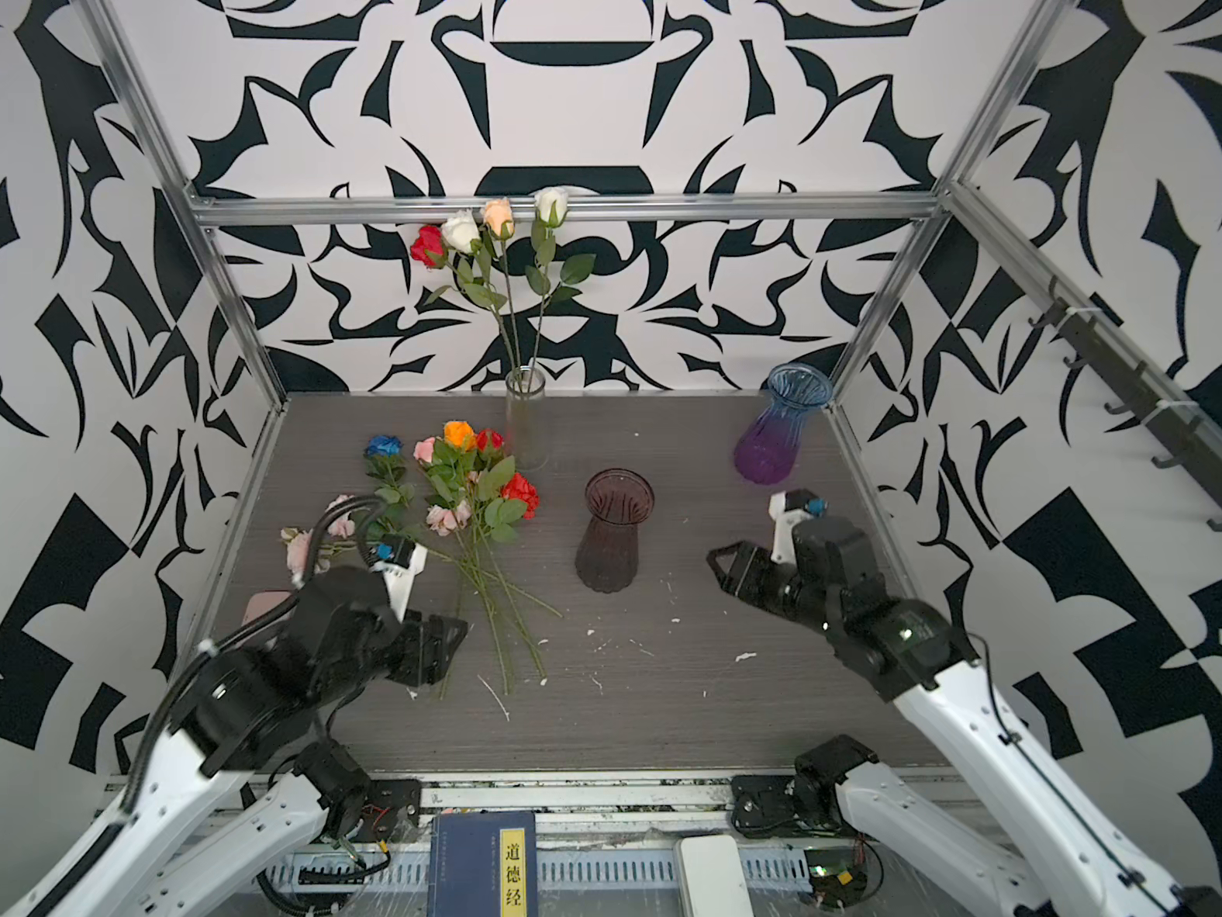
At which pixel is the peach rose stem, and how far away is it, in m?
(498, 216), 0.885 m
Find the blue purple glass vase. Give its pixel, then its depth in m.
(768, 449), 1.050 m
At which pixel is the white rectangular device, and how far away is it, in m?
(712, 880), 0.664 m
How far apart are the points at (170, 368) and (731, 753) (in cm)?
101.1
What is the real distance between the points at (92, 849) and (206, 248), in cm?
88.9
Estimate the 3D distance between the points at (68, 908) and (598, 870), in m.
0.544
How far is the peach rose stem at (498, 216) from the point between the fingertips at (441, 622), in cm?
59.2
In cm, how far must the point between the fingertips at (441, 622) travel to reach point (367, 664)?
15.2
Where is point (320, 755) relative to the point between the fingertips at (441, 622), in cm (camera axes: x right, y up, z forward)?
-13.5, -14.6, -2.2
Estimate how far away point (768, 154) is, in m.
0.917
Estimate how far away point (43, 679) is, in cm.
68.3
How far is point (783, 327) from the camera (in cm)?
117.2
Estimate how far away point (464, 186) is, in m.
0.948
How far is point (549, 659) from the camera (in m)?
0.889
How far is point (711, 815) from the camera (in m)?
0.762
